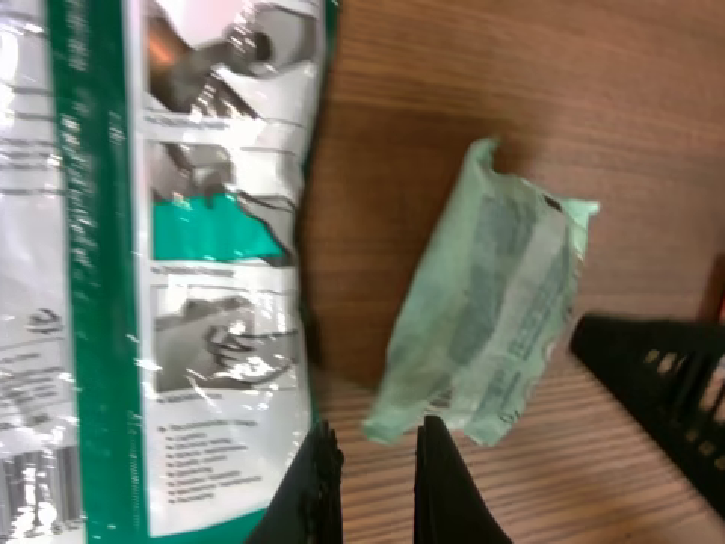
In three-dimensional space, how far apart are point (629, 183) and point (626, 176)?
0.5 centimeters
How far does the camera sit from point (626, 176)?
23.9 centimeters
Looking at this photo, is point (629, 183) farther from the camera than point (271, 73)? (Y/N)
Y
Depth estimate for point (416, 281), please.
19.1 centimeters
Could you estimate how far point (349, 491) is from the camera?
23.0 centimeters
what's the real distance point (349, 491) to point (416, 281)
11.0 centimeters
